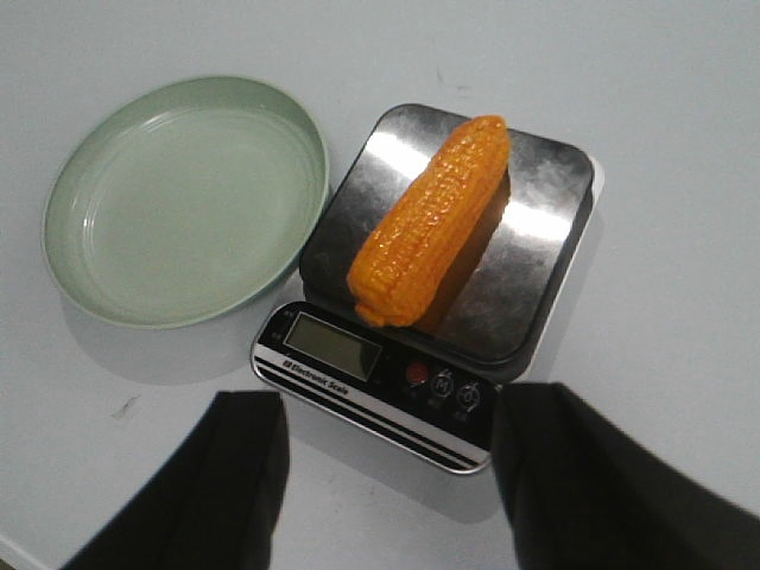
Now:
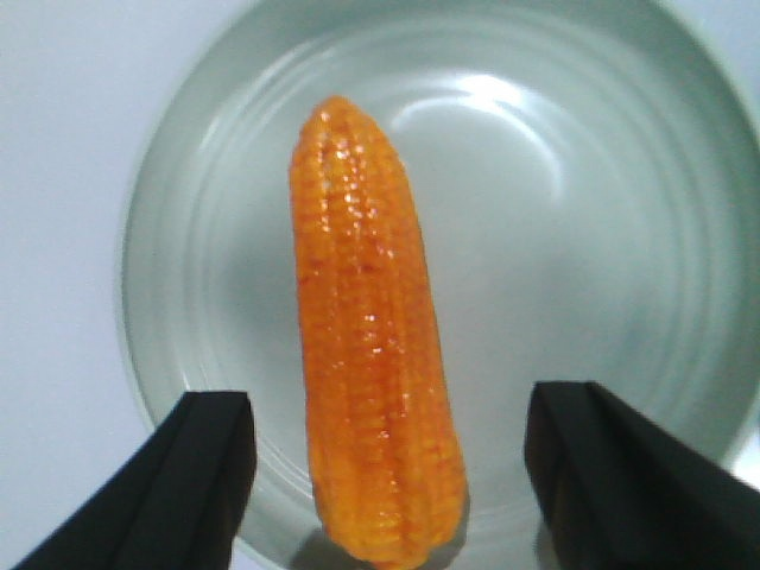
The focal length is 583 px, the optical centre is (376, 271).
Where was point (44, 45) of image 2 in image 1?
[63, 91]
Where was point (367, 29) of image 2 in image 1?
[207, 101]
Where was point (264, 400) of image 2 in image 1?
[107, 253]
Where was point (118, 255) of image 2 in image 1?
[60, 171]
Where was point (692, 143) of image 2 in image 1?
[317, 161]
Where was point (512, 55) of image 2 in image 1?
[264, 122]
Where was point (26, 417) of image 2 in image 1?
out of view
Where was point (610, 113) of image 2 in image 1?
[296, 149]
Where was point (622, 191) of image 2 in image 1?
[293, 181]
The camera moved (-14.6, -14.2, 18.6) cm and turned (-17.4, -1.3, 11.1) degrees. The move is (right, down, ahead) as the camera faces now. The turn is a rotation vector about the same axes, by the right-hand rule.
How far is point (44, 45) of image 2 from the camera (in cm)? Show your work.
In image 1: (63, 91)
Lens distortion: small
Without the rotation = (63, 91) rotated by (17.4, 1.3, -11.1) degrees = (-12, -49)
Parallax in y = -49 − 45 = -94 px
Pixels from centre = -49 − 271 = -320 px
Depth = (focal length × move down − pixels from centre × move ahead) ÷ parallax = (583 × (-14.2) − (-320) × 18.6) ÷ (-94) = (-8278.6 − (-5952)) ÷ (-94) = -2326.6 ÷ (-94) = 24.8 cm
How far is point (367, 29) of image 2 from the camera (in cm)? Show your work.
In image 1: (207, 101)
Lens distortion: small
Without the rotation = (207, 101) rotated by (17.4, 1.3, -11.1) degrees = (147, -71)
Parallax in x = 147 − 367 = -220 px
Pixels from centre = 147 − 376 = -229 px
Depth = (focal length × move right − pixels from centre × move ahead) ÷ parallax = (583 × (-14.6) − (-229) × 18.6) ÷ (-220) = (-8511.8 − (-4259.4)) ÷ (-220) = -4252.4 ÷ (-220) = 19.3 cm
